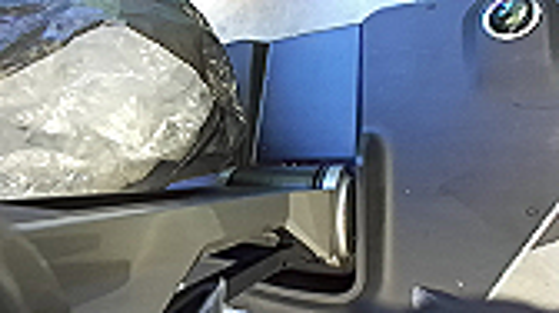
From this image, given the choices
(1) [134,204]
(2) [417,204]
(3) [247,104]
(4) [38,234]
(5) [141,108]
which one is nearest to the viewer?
(4) [38,234]

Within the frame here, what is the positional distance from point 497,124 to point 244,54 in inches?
15.37

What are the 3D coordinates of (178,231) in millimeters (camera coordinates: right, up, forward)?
(-53, -39, 158)

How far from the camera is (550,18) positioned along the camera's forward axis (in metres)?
0.328

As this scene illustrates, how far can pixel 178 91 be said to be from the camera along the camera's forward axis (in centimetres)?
28.7

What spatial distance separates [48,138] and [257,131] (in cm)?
31.2

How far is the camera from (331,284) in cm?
35.5

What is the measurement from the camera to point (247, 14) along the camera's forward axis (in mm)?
841

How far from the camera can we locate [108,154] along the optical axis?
0.256 m

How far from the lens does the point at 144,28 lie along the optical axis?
25.0 cm

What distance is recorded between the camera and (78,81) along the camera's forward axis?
0.232 meters

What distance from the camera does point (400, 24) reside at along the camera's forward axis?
0.400 m

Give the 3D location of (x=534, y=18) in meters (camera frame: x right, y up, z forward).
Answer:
(0.284, 0.154, 0.334)

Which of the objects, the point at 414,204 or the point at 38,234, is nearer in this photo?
the point at 38,234

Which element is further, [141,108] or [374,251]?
[374,251]

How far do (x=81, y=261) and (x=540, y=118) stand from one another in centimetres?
42.8

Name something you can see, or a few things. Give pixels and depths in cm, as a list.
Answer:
- trash bag (108, 101): 24.4 cm

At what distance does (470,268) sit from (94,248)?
37.3cm
